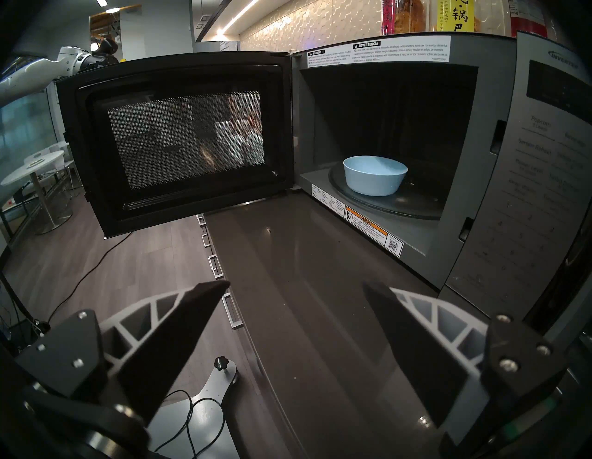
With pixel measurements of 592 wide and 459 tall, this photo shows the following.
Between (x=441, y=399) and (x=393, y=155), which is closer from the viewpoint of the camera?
(x=441, y=399)

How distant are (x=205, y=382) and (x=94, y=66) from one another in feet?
3.871

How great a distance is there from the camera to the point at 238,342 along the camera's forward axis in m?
1.087

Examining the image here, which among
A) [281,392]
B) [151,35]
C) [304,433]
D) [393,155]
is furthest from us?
[151,35]

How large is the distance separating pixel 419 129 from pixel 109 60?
0.802 meters

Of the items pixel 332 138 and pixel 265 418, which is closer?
pixel 332 138

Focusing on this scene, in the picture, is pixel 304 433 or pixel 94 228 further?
pixel 94 228

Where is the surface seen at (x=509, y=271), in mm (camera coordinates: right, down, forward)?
(189, 42, 165)

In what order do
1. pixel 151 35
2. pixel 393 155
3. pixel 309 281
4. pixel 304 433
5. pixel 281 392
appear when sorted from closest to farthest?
pixel 304 433 → pixel 281 392 → pixel 309 281 → pixel 393 155 → pixel 151 35

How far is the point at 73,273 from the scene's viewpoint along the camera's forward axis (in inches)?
58.04

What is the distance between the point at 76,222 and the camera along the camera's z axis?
2142 millimetres

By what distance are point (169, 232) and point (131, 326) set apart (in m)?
2.164

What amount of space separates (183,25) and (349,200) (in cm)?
565.9

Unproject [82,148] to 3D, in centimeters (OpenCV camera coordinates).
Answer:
(-34.5, -12.3, 30.7)

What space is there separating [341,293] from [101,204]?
0.436 metres

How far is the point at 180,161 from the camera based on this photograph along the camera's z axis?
419 millimetres

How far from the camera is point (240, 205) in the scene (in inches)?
20.12

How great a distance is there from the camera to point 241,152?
0.469m

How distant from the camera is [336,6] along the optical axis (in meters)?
0.696

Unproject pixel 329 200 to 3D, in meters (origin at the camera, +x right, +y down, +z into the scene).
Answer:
(0.074, -0.047, 0.456)

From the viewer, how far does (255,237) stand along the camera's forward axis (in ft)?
1.337

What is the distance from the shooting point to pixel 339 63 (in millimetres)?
327

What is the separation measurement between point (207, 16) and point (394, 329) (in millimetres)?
1529
